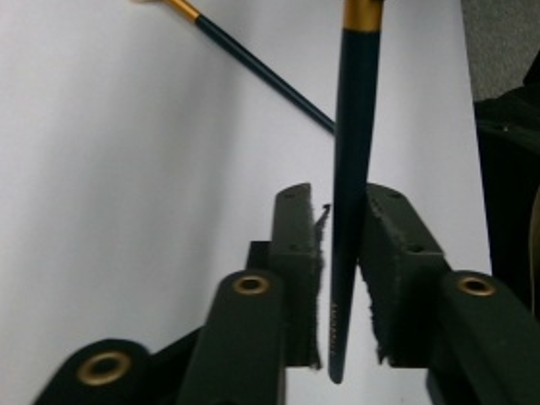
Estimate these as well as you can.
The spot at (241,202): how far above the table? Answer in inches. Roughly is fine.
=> 0 in
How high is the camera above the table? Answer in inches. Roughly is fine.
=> 8 in
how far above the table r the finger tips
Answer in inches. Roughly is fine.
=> 3 in
